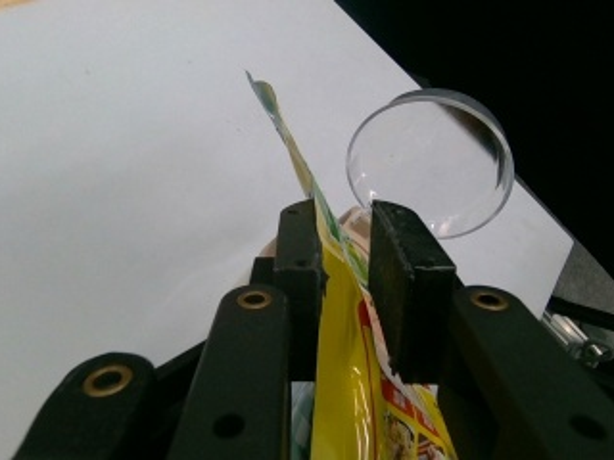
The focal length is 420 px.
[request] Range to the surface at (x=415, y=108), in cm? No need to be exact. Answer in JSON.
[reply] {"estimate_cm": 19}
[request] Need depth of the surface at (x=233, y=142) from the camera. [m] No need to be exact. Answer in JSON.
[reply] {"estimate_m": 0.35}
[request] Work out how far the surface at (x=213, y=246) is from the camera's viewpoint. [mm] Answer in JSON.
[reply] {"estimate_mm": 306}
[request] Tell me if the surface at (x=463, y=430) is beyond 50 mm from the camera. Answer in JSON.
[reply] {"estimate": true}
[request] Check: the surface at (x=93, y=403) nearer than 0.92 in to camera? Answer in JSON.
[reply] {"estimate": false}
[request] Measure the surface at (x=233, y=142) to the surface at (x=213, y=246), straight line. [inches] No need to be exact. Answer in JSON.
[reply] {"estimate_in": 4}
